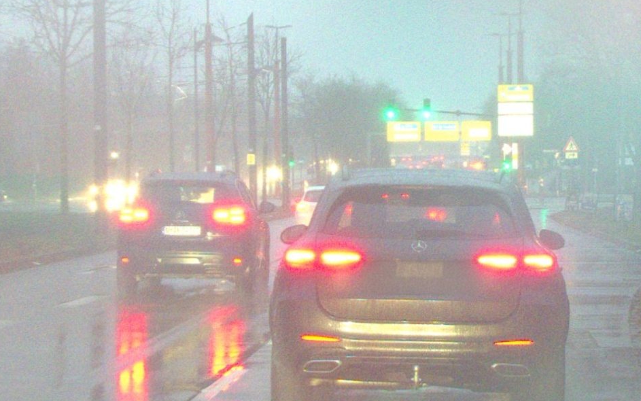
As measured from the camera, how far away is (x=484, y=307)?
1367 centimetres

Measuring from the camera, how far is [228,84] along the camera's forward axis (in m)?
13.7

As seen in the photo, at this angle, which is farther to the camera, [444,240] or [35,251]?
[35,251]

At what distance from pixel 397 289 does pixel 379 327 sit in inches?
10.2

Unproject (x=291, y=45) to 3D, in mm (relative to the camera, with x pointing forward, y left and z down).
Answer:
(13673, 170, -903)

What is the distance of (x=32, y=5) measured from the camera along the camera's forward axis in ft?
166

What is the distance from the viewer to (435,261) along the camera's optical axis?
13687mm

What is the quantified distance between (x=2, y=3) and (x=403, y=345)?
94.1 ft

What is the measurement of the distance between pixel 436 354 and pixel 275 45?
6.66 ft

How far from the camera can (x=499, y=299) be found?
44.8 ft

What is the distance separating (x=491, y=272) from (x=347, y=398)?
112 cm

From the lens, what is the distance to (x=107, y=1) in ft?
168

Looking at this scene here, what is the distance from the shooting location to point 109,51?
51966mm

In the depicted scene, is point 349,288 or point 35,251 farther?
point 35,251

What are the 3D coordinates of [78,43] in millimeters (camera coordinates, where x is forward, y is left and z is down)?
(51841, 5349, -3447)

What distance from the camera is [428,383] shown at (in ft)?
44.6

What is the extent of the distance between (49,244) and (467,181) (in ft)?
106

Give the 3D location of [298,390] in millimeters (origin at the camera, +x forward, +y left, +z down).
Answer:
(13691, 126, 1110)

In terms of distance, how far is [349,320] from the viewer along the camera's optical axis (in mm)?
13678

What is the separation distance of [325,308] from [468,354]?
0.88 meters
